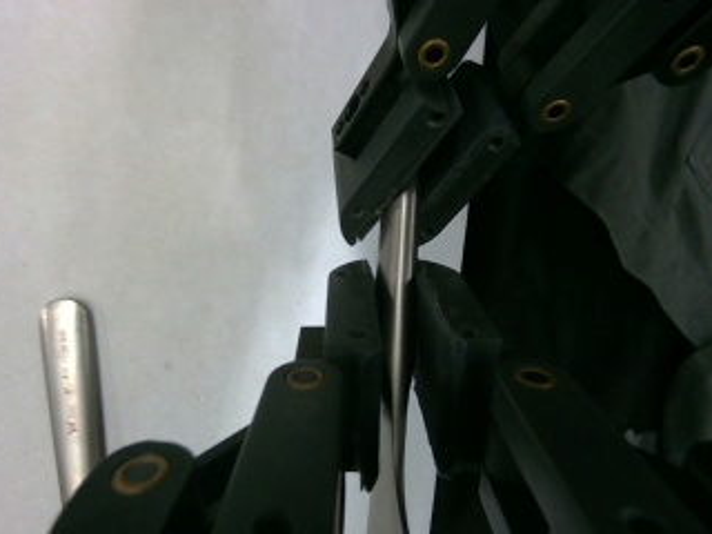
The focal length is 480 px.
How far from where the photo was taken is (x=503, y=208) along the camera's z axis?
22.4 cm

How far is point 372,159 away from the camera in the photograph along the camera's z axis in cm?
9.7

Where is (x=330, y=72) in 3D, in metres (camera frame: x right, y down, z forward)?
(-0.008, -0.062, 0.154)

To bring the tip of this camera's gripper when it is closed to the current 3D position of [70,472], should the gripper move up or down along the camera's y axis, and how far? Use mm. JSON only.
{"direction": "down", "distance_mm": 53}

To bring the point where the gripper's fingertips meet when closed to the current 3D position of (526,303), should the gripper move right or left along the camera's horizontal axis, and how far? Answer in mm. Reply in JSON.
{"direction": "right", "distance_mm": 71}

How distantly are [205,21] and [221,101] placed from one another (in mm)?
25

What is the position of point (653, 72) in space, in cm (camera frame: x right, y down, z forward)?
(5.2, -3.4, 8.5)

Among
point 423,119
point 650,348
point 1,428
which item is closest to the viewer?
point 423,119

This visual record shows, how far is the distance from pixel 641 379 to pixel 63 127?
0.827 ft

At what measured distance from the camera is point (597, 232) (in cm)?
22.4

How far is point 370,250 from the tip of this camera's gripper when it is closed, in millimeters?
44

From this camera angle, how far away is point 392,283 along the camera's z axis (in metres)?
0.094

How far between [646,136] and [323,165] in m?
0.162

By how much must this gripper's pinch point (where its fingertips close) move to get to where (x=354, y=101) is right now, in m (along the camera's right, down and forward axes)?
(-0.009, -0.043, -0.012)

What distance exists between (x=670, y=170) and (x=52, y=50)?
251mm

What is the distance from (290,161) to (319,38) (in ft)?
0.133

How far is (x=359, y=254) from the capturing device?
0.511 feet

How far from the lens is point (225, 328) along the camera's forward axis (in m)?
0.148

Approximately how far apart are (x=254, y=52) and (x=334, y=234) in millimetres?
62

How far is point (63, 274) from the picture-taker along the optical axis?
141 mm

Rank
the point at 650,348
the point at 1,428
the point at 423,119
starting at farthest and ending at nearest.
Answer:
the point at 650,348 > the point at 1,428 > the point at 423,119

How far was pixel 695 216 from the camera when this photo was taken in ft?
0.728

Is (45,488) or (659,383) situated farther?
(659,383)

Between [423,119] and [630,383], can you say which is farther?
[630,383]

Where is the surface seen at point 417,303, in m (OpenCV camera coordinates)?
(0.011, 0.007, 0.091)

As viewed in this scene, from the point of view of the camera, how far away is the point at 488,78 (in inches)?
3.90

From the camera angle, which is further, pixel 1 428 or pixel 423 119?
pixel 1 428
